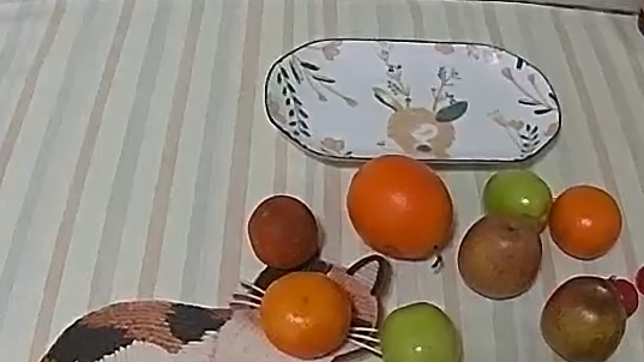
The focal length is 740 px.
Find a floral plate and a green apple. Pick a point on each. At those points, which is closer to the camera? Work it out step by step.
Floral plate: pixel (353, 98), depth ≈ 67.9 cm
Green apple: pixel (419, 337), depth ≈ 49.0 cm
Depths: 49.0 < 67.9
Answer: green apple
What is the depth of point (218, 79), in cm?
71.3
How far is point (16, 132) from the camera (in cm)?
68.7
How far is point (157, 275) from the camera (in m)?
0.583
